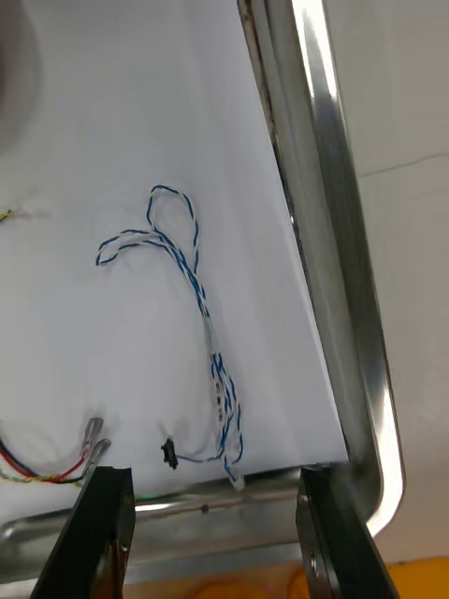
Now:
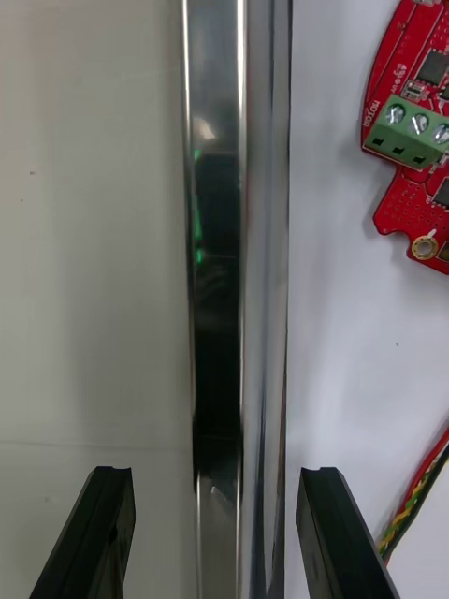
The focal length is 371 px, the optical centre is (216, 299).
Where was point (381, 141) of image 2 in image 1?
out of view
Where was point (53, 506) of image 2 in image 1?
out of view
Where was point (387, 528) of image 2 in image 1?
out of view
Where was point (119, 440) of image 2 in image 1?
out of view
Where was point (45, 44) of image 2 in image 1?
out of view
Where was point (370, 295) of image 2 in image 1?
out of view
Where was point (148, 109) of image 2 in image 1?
out of view
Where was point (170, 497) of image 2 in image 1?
out of view
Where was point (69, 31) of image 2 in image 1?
out of view
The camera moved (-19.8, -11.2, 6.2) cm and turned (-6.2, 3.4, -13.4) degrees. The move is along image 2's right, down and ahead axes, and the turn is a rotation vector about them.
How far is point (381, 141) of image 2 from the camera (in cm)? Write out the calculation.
Match in image 1: out of view, so can't triangulate
Depth ≈ 8.2 cm
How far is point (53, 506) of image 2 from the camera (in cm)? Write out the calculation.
Match in image 1: out of view, so can't triangulate
Depth ≈ 14.2 cm
